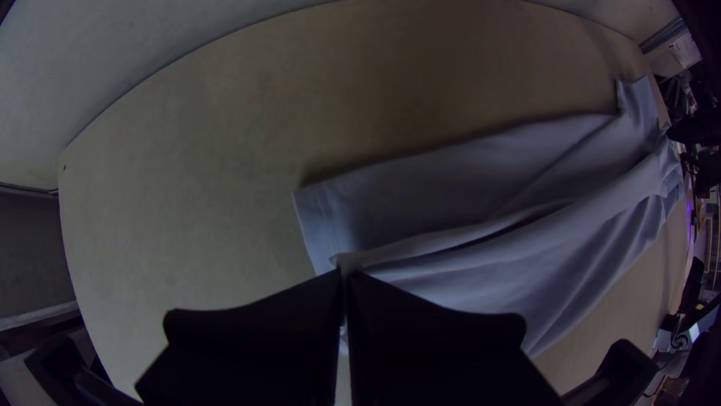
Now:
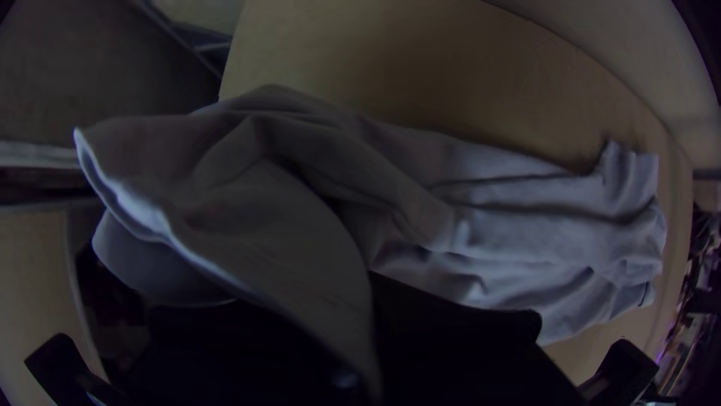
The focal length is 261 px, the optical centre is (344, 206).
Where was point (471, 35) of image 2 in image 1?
[175, 109]
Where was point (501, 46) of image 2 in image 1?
[208, 93]
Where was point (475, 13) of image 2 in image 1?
[183, 75]
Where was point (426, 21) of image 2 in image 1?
[139, 127]
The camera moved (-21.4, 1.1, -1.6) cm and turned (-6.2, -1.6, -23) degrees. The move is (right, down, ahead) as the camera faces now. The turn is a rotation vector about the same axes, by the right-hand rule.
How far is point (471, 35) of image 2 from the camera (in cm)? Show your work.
Match in image 1: (175, 109)
Lens distortion: too large to triangulate
Depth by eye ≈ 18.6 cm
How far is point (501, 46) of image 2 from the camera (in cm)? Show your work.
Match in image 1: (208, 93)
Lens distortion: too large to triangulate
Depth by eye ≈ 18.6 cm
